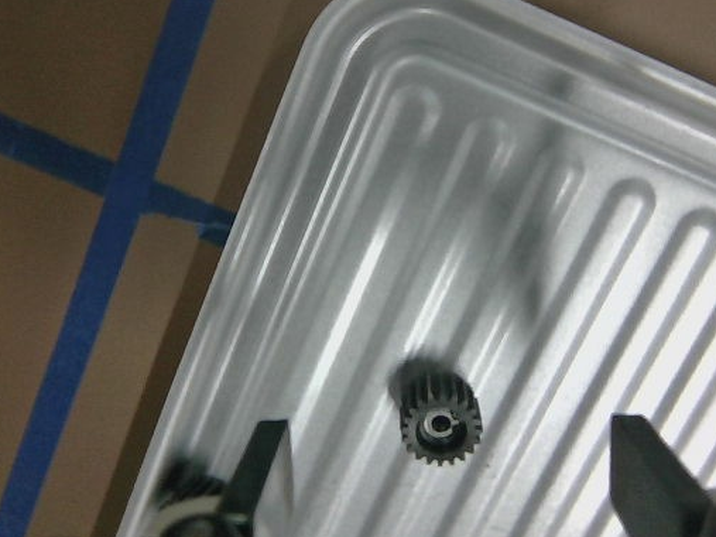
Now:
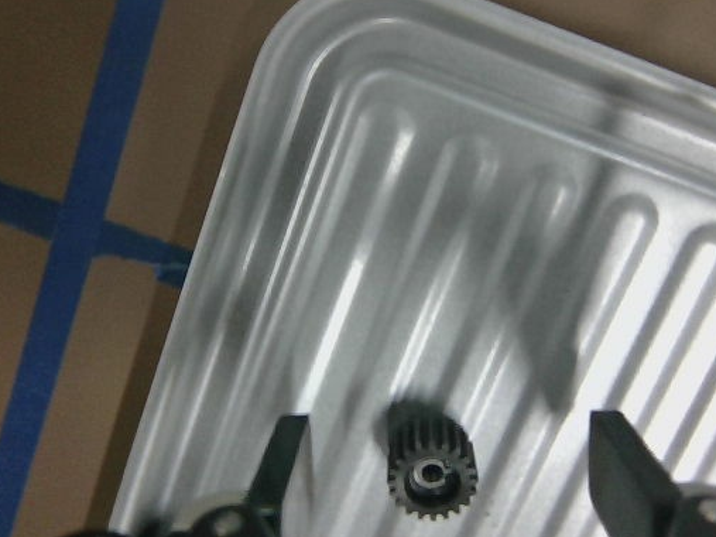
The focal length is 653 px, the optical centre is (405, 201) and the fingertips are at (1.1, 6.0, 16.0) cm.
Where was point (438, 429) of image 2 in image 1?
[448, 384]
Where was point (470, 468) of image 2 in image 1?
[476, 419]
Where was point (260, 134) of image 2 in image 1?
[302, 109]
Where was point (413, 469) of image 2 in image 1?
[423, 420]
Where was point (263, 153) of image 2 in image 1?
[303, 125]
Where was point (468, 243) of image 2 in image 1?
[483, 216]
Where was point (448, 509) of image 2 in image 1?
[454, 456]
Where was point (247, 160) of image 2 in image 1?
[289, 131]
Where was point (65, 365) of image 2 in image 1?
[109, 315]
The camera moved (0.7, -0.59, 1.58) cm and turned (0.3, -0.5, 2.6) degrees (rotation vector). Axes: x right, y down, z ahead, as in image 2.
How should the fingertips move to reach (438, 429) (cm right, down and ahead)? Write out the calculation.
Match in image 1: (448, 384)
Lens distortion: small
Without the rotation = (448, 384) rotated by (-0.3, 0.5, -2.6) degrees = (462, 386)
Parallax in y = 386 − 429 = -43 px
Pixels from centre = 386 − 201 = 185 px
Depth = (focal length × move down − pixels from centre × move ahead) ÷ parallax = (653 × (-0.59) − 185 × 1.58) ÷ (-43) = (-385.27 − 292.3) ÷ (-43) = -677.57 ÷ (-43) = 15.8 cm
Right of the camera = (x − centre x) × depth ÷ focal length = (438 − 405) × 15.8 ÷ 653 = 0.8 cm
Down from the camera = (y − centre y) × depth ÷ focal length = (429 − 201) × 15.8 ÷ 653 = 5.5 cm
From the fingertips = (right, down, depth) − fingertips = (0.8, 5.5, 15.8) − (1.1, 6.0, 16.0) = (-0.3, -0.5, -0.2) cm
Would the fingertips close on that exact spot? yes
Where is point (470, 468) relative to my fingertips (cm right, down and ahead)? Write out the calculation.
Match in image 1: (476, 419)
Lens distortion: small
Without the rotation = (476, 419) rotated by (-0.3, 0.5, -2.6) degrees = (492, 419)
Parallax in y = 419 − 468 = -49 px
Pixels from centre = 419 − 201 = 218 px
Depth = (focal length × move down − pixels from centre × move ahead) ÷ parallax = (653 × (-0.59) − 218 × 1.58) ÷ (-49) = (-385.27 − 344.44) ÷ (-49) = -729.71 ÷ (-49) = 14.9 cm
Right of the camera = (x − centre x) × depth ÷ focal length = (470 − 405) × 14.9 ÷ 653 = 1.5 cm
Down from the camera = (y − centre y) × depth ÷ focal length = (468 − 201) × 14.9 ÷ 653 = 6.1 cm
From the fingertips = (right, down, depth) − fingertips = (1.5, 6.1, 14.9) − (1.1, 6.0, 16.0) = (0.4, 0.1, -1.1) cm
Would the fingertips close on that exact spot? yes
